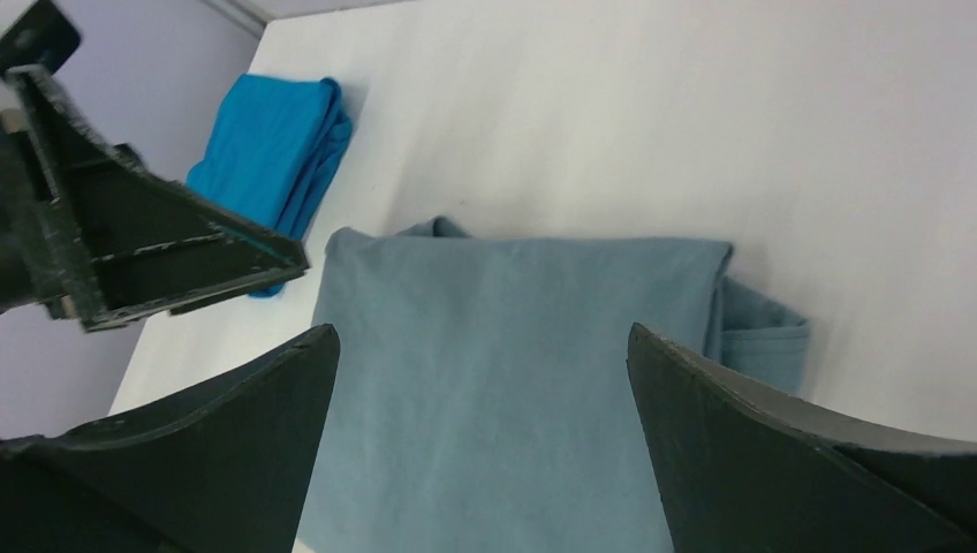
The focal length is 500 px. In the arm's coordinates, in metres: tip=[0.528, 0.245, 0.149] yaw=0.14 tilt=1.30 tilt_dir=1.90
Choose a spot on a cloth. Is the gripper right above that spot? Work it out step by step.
Cloth: pixel (483, 457)
Going straight down, the gripper lands at: (626, 387)
Offset right in the picture ≈ -0.090 m
Offset up in the picture ≈ -0.034 m
Picture right, in the arm's axes = (cos(yaw), sin(yaw)) = (cos(0.14), sin(0.14)) = (0.990, 0.140)
Picture up, in the arm's axes = (-sin(yaw), cos(yaw)) = (-0.140, 0.990)
Move = offset right × picture right + offset up × picture up = -0.090 × (0.990, 0.140) + (-0.034) × (-0.140, 0.990) = (-0.084, -0.046) m
Goal = tip + move = (0.528, 0.245) + (-0.084, -0.046) = (0.444, 0.199) m
Length of the move = √((-0.084)² + (-0.046)²) = 0.096 m
Lined up (within 0.02 m)? 0.096 ≥ 0.02, so no
